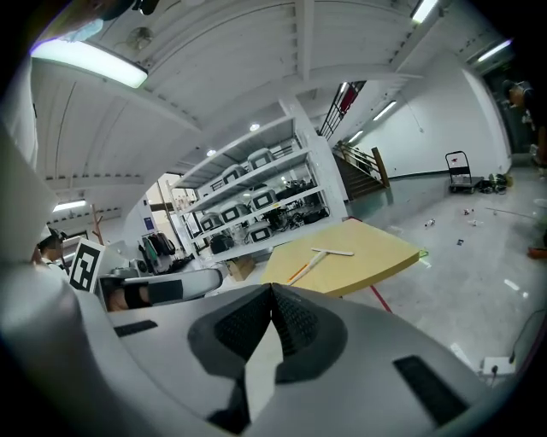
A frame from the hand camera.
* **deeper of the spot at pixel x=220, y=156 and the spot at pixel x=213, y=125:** the spot at pixel x=213, y=125
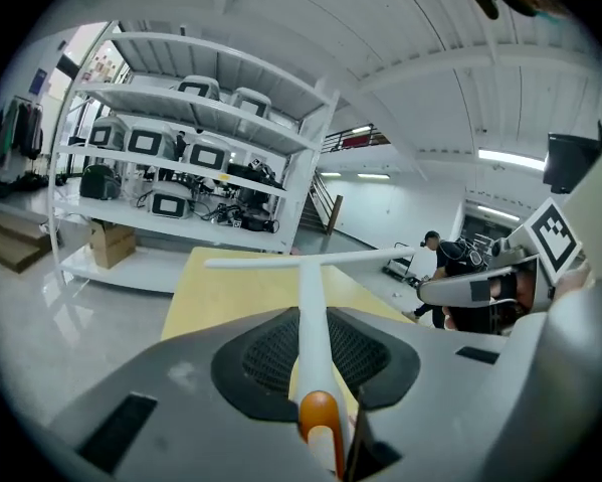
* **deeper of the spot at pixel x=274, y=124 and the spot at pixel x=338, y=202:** the spot at pixel x=338, y=202
